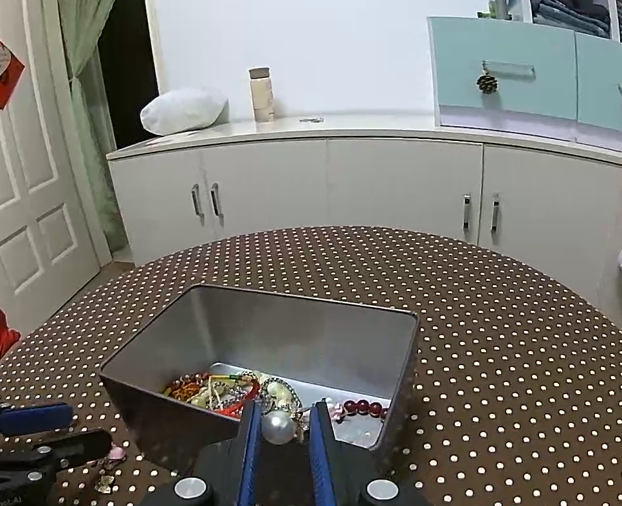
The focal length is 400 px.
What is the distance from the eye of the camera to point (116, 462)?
19.1 cm

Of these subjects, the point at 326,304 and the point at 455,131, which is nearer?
the point at 326,304

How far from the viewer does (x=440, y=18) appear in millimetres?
819

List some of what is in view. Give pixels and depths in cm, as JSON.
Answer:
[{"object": "dark metal box", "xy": [316, 321], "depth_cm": 22.2}, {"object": "large pearl bead", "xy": [279, 427], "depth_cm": 11.6}]

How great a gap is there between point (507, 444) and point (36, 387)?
0.347 meters

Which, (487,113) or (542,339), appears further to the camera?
(487,113)

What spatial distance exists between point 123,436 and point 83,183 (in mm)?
2276

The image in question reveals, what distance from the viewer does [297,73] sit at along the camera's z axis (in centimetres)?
137.0

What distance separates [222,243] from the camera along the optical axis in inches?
19.13

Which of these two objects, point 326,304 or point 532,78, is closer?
point 326,304

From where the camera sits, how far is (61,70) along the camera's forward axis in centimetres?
178.3

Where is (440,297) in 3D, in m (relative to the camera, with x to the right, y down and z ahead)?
(0.114, 0.036, 0.334)

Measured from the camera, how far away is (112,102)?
220.0 centimetres

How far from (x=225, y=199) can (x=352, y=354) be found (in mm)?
969

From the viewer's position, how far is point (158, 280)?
0.410 m

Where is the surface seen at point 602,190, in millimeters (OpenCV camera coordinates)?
(688, -177, 751)

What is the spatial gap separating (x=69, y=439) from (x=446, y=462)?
0.672ft

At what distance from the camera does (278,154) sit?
102.0 cm
